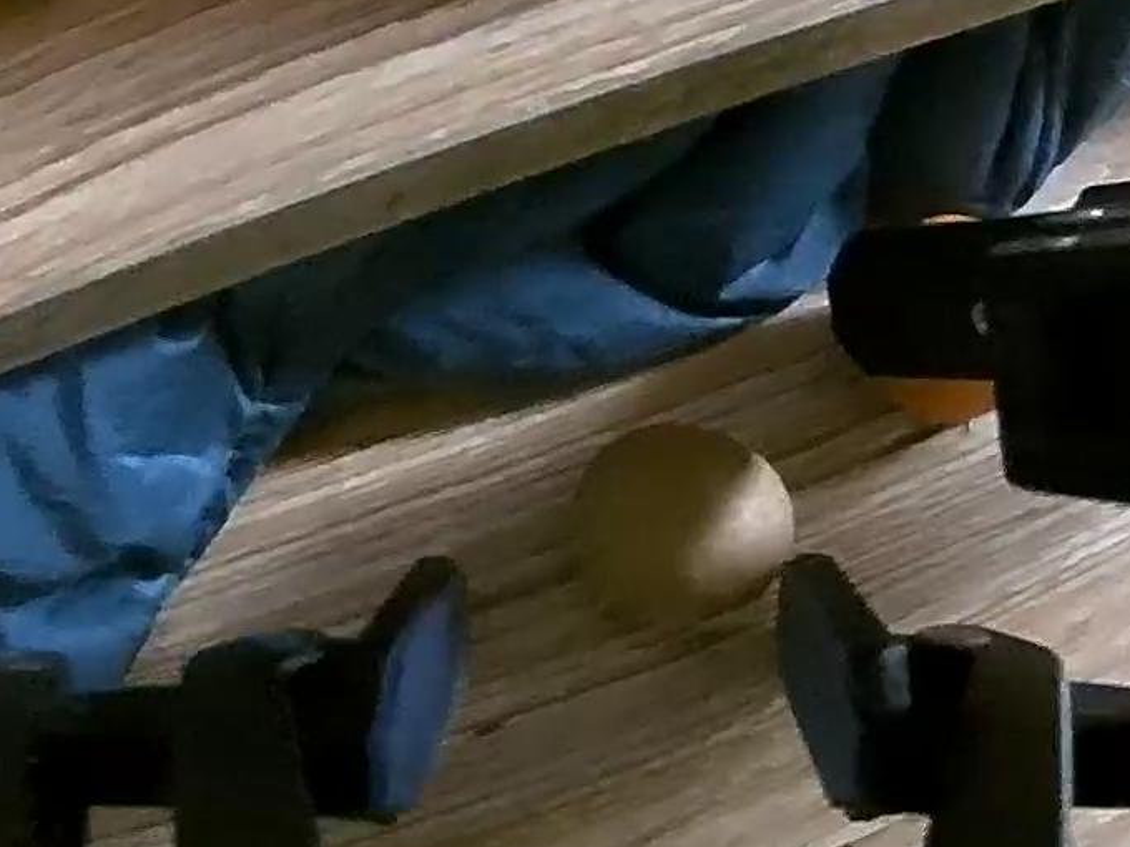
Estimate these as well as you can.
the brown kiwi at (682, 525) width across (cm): 3.2
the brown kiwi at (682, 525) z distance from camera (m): 0.157
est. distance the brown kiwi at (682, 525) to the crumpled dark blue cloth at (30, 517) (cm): 8.7
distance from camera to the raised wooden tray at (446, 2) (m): 0.137
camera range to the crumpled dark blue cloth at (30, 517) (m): 0.147
